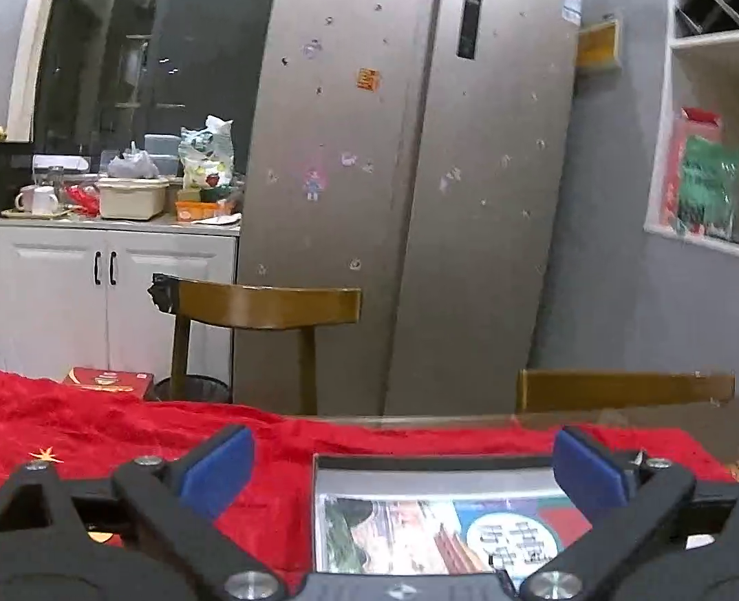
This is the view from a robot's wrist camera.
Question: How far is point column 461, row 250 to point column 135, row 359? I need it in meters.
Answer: 1.193 m

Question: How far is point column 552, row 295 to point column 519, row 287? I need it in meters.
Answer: 0.157 m

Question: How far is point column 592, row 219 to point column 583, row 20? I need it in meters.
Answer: 0.722 m

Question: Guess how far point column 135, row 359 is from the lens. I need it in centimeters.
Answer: 171.8 cm

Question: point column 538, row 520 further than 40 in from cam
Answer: No

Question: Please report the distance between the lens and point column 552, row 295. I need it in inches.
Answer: 64.1 in

